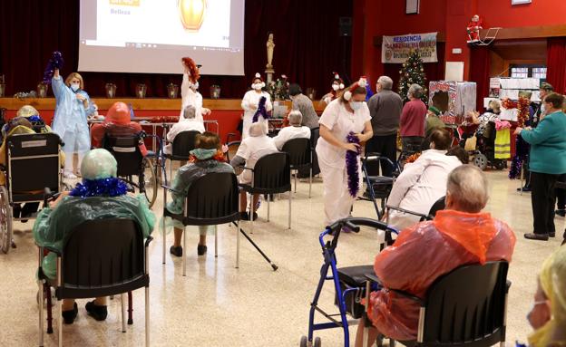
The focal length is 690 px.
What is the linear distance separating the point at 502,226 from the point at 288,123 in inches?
243

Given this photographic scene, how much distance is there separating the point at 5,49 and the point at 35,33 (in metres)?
0.61

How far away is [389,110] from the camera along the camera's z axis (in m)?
8.18

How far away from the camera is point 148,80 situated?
45.3 ft

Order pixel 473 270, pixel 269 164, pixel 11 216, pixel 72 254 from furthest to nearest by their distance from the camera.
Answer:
pixel 269 164, pixel 11 216, pixel 72 254, pixel 473 270

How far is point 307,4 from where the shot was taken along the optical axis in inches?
607

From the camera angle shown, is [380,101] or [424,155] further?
[380,101]

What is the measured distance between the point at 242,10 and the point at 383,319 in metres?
11.3

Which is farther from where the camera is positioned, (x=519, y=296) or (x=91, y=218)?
(x=519, y=296)

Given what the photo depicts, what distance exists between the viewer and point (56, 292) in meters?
3.36

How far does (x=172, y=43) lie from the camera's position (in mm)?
13031

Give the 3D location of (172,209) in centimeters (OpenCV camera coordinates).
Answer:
(-82, 27, 519)

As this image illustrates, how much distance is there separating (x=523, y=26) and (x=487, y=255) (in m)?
10.4

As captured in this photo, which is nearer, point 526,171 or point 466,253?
point 466,253

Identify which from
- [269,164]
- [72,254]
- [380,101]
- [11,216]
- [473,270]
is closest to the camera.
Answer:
[473,270]

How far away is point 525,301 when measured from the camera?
4.77 metres

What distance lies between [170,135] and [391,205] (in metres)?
4.28

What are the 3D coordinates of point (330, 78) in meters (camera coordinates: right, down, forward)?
(1.09, -2.18, 15.84)

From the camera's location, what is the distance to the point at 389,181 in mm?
6617

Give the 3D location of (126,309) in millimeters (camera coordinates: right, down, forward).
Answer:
(-996, 866, 4418)

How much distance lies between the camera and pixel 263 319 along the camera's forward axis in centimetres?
427

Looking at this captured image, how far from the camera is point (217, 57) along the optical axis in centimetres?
1367

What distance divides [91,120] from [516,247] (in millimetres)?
6057
